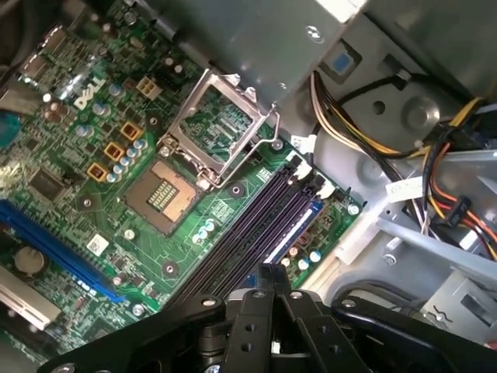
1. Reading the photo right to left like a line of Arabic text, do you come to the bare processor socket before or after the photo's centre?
after
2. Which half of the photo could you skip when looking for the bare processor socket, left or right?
right
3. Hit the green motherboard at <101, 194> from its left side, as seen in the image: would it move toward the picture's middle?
yes
